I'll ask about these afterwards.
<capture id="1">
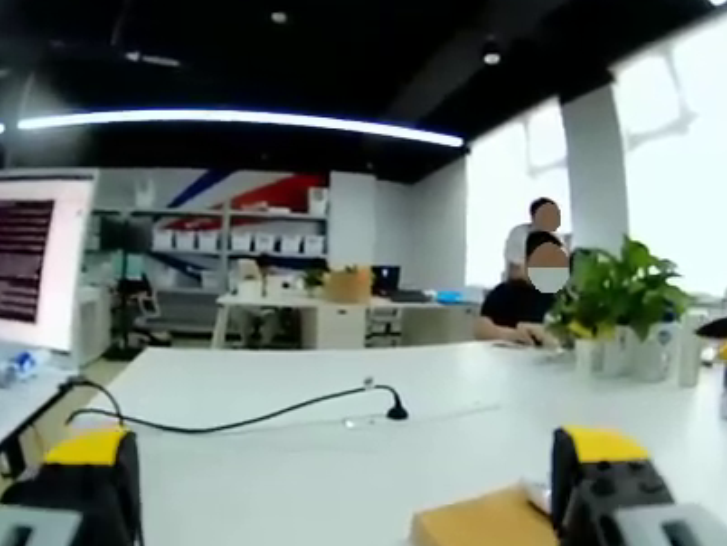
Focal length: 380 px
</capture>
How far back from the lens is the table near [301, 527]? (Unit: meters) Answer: 0.30 m.
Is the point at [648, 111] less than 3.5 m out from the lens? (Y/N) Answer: Y.
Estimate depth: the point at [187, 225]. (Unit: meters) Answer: 4.83 m.
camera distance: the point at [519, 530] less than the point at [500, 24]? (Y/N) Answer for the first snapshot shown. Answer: Y.
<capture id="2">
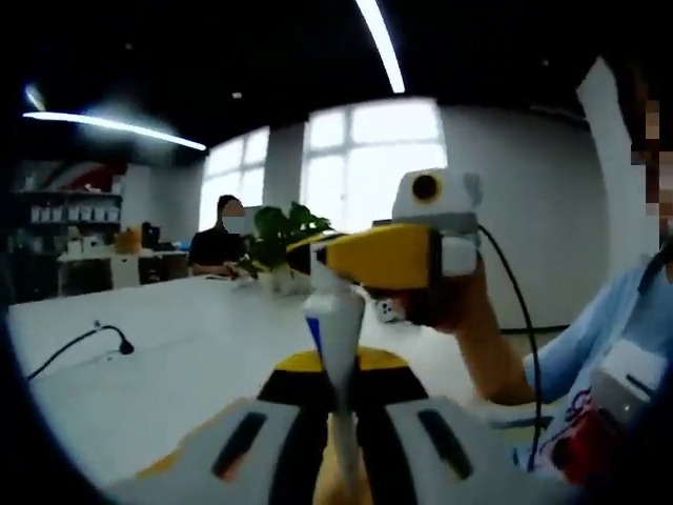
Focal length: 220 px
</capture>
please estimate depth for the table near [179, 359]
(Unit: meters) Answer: 0.29 m.
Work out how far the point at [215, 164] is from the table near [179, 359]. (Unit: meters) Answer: 4.11 m.
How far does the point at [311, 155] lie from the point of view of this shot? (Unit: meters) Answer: 2.69 m.
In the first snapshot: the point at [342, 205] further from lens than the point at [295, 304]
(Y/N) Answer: Y.
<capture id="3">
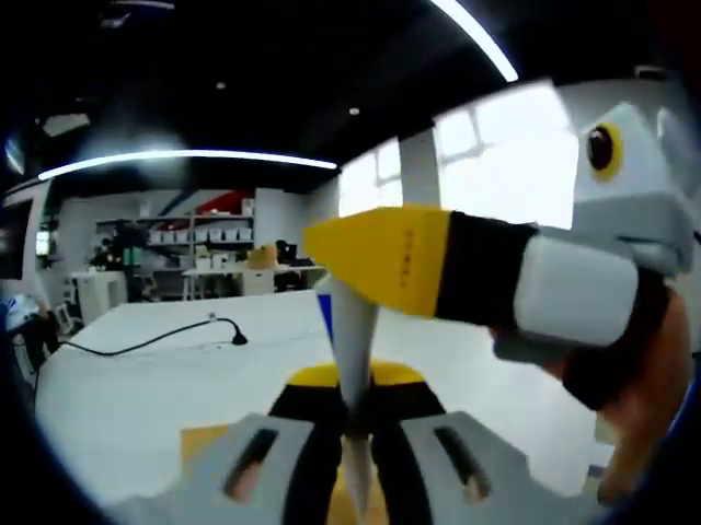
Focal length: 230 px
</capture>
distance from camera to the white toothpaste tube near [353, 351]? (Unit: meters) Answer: 0.07 m.
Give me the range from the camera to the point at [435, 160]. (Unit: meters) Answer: 2.56 m.
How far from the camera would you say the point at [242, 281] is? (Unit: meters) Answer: 2.61 m.
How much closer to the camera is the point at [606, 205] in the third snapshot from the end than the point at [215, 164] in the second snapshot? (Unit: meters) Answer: 0.89 m.
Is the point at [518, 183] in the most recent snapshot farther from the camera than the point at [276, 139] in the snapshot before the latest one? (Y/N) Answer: N.
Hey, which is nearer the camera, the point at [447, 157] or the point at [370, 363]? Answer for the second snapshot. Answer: The point at [370, 363].
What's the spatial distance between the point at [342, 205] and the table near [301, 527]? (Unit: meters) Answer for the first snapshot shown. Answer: 5.24 m.
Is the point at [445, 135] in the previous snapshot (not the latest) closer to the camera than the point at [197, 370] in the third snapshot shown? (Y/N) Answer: N.
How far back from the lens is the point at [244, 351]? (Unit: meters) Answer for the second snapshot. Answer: 0.37 m.
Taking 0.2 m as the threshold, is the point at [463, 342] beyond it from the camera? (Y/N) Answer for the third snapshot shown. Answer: Y.
